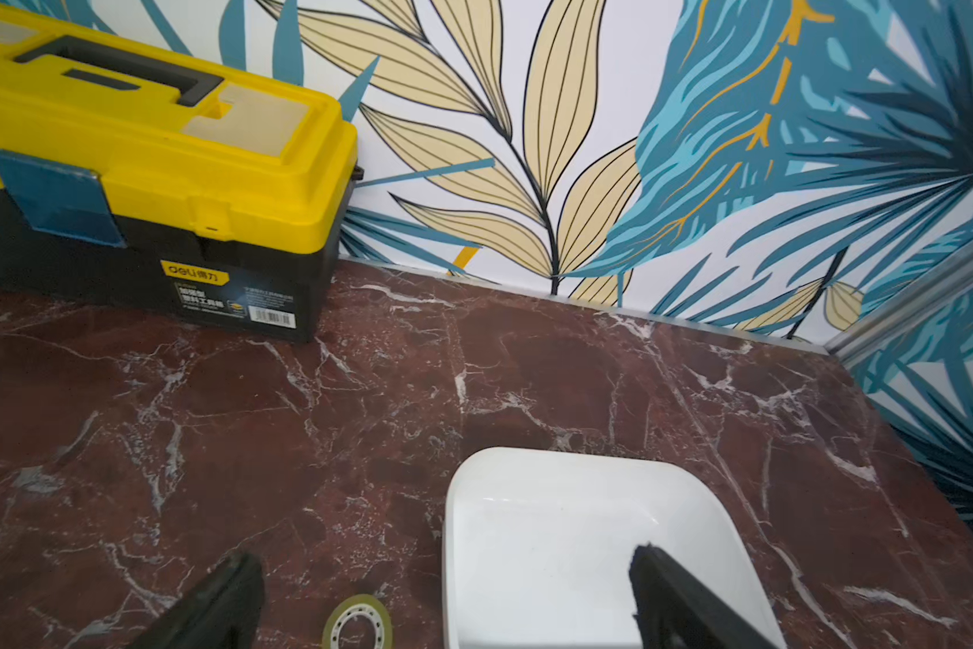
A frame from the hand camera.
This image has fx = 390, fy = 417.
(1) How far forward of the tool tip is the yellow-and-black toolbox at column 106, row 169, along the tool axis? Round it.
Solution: 22 centimetres
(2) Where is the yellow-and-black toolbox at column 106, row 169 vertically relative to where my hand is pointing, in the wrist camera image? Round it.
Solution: 7 centimetres up
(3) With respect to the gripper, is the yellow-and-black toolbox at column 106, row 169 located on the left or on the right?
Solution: Left
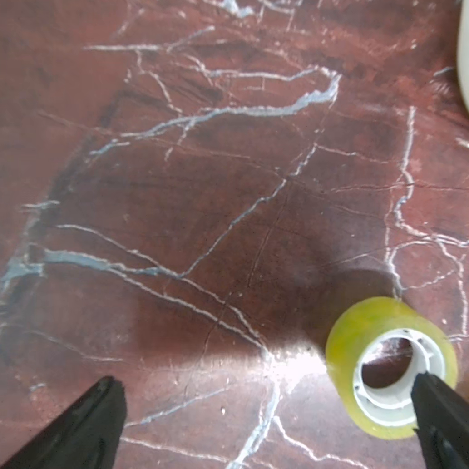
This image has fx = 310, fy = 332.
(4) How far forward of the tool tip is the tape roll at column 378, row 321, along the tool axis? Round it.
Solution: 2 centimetres
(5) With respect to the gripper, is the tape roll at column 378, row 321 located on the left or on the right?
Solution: Right
